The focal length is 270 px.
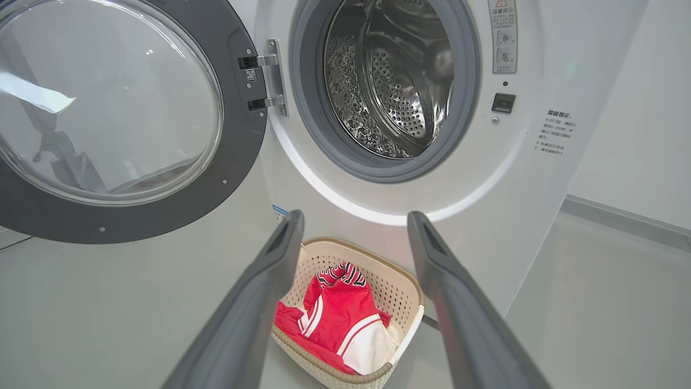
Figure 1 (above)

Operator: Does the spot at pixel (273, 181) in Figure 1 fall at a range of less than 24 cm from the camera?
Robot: No.
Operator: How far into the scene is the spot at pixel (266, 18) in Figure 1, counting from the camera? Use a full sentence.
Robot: The camera is separated from the spot at pixel (266, 18) in Figure 1 by 38.7 cm.
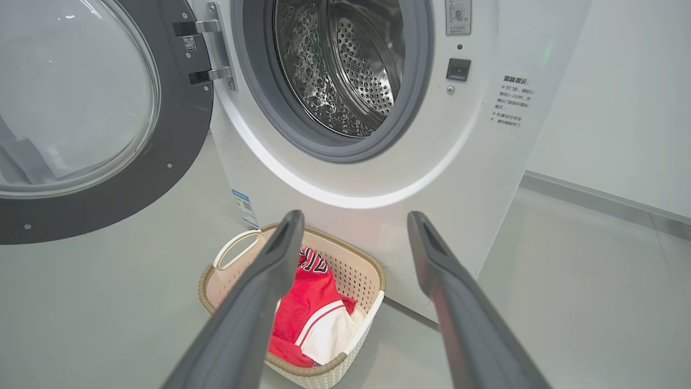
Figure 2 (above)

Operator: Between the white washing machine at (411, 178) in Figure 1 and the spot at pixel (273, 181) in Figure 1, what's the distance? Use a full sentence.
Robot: As the crow flies, the white washing machine at (411, 178) in Figure 1 to the spot at pixel (273, 181) in Figure 1 is 31.7 cm.
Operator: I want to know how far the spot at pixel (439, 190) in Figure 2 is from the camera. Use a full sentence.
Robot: The camera sees the spot at pixel (439, 190) in Figure 2 at a depth of 31.3 cm.
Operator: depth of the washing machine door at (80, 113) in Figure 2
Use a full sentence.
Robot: The washing machine door at (80, 113) in Figure 2 appears at a camera distance of 31.7 cm.
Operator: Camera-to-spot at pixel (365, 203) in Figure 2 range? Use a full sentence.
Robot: The spot at pixel (365, 203) in Figure 2 sits 39.6 cm from the camera.
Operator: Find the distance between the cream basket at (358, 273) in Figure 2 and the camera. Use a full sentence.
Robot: The cream basket at (358, 273) in Figure 2 appears at a camera distance of 46.1 cm.
